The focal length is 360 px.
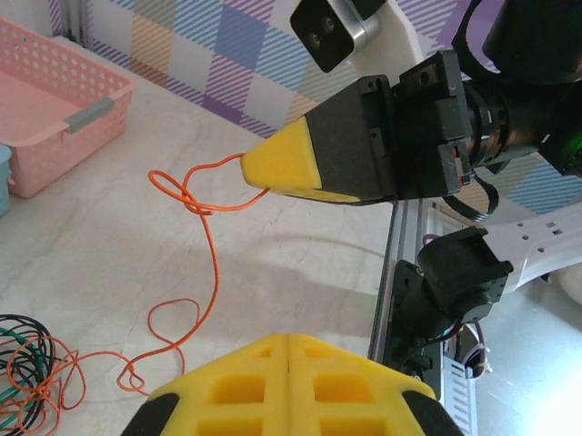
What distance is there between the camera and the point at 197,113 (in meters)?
0.646

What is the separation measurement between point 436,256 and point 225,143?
38.9 centimetres

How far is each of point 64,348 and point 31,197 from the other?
0.194 metres

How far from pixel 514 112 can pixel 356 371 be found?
0.196m

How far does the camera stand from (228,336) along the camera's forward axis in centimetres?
37.4

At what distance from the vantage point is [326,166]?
168 millimetres

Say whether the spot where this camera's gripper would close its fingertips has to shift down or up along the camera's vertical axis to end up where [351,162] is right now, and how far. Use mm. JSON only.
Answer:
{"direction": "up", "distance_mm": 63}

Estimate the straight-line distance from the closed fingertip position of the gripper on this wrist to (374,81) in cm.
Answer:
14.0

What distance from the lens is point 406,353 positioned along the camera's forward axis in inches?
16.60

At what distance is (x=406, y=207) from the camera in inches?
26.11

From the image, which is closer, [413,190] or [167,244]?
[413,190]

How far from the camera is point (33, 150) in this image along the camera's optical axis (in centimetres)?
36.3

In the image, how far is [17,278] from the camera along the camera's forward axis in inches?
13.45

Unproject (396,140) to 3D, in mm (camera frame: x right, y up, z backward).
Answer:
(57, 40, -182)

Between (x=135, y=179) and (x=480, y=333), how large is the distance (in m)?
0.517

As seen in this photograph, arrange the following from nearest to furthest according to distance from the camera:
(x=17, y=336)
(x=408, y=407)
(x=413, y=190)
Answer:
(x=408, y=407) → (x=413, y=190) → (x=17, y=336)

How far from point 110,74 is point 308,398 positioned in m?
0.556

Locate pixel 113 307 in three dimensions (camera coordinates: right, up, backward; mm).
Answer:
(-172, -88, -354)

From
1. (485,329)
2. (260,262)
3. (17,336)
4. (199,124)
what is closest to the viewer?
(17,336)

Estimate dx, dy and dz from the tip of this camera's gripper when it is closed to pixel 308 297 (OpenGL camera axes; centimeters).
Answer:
(2.8, -6.2, -35.2)

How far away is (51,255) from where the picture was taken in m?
0.369

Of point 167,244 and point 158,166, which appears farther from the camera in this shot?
point 158,166

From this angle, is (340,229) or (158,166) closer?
(158,166)

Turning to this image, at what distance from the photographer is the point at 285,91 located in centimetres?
67.4

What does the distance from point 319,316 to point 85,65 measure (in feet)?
1.545

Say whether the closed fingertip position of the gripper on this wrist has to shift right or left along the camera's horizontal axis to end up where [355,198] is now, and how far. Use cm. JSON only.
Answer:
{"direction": "right", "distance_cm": 3.3}

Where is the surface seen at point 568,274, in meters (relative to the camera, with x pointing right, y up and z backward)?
(0.499, -0.098, -0.623)
